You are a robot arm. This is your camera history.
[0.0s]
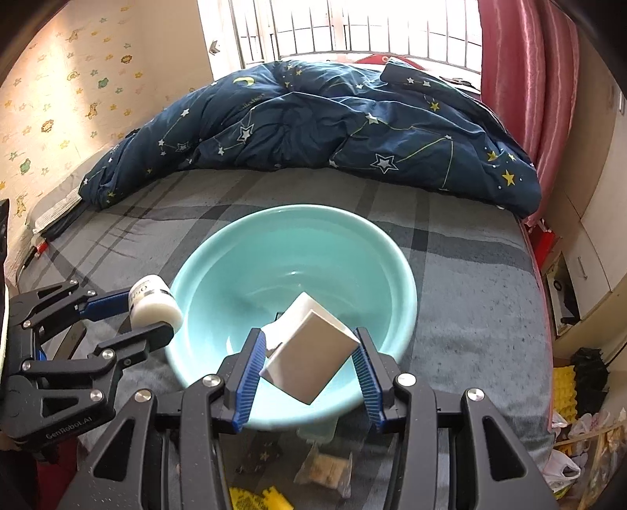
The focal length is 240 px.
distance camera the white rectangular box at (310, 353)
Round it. Roughly 10 cm
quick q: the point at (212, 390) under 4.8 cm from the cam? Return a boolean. False
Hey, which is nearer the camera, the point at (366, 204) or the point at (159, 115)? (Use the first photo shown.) The point at (366, 204)
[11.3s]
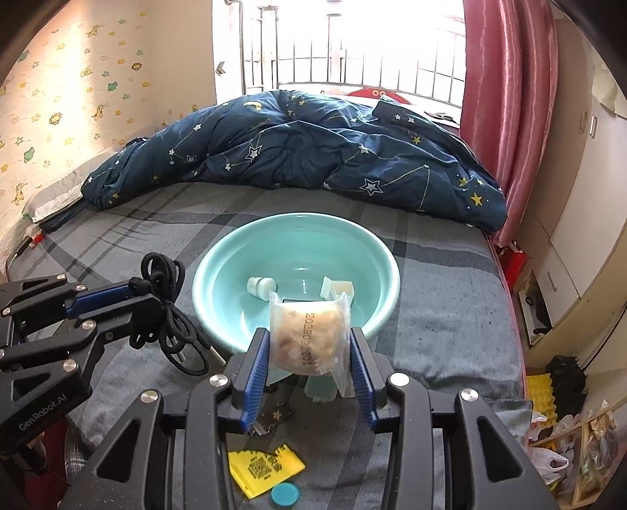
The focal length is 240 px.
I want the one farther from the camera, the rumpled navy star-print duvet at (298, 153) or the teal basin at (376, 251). The rumpled navy star-print duvet
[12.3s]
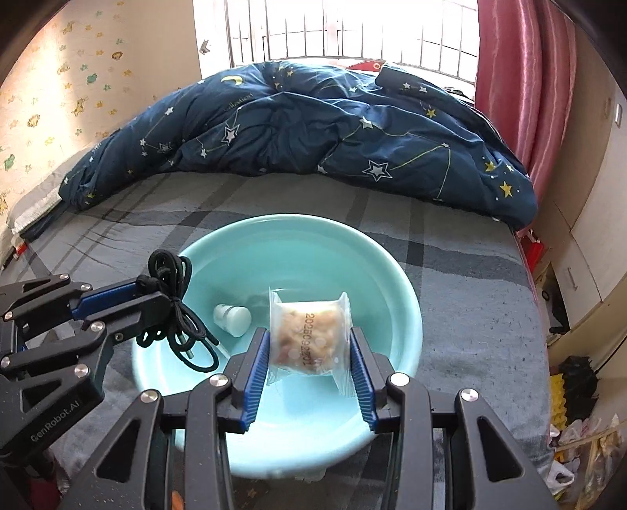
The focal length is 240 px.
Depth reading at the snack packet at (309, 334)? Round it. Roughly 11 cm
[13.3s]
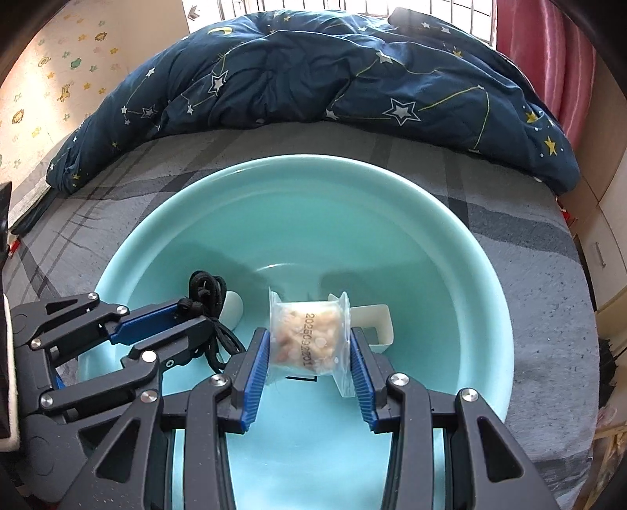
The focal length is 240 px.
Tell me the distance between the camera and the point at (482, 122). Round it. Roughly 24 cm
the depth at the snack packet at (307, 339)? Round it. Roughly 11 cm
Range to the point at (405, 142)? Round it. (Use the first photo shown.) Roughly 40 cm
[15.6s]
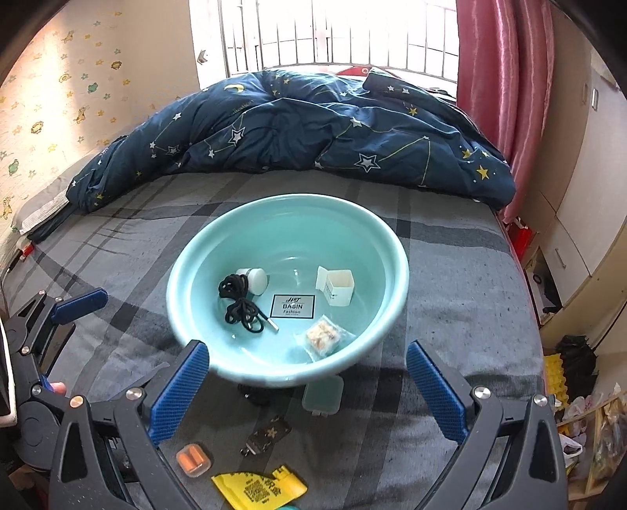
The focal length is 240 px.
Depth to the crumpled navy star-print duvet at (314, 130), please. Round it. Roughly 49 cm
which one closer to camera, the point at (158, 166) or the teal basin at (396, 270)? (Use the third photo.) The teal basin at (396, 270)
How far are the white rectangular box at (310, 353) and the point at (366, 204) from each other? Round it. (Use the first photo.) Roughly 41 cm
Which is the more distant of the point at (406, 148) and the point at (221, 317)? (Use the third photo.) The point at (406, 148)
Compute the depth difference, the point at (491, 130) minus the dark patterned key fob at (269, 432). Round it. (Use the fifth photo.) Roughly 46 cm
